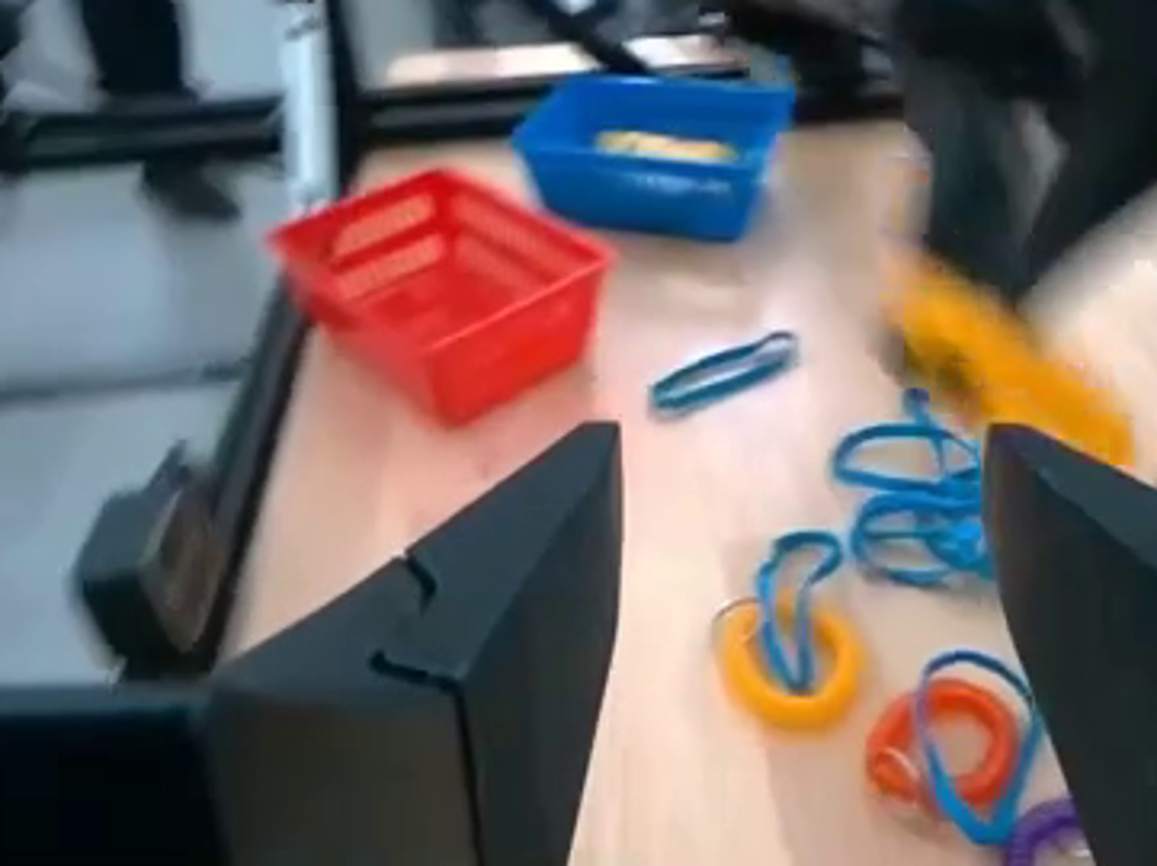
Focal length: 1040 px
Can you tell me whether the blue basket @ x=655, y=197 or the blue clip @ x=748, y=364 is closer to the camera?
blue clip
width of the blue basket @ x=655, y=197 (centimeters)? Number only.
15.8
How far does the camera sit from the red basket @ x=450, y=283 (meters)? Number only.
0.599
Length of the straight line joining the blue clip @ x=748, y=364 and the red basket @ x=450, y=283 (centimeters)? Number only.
18.7
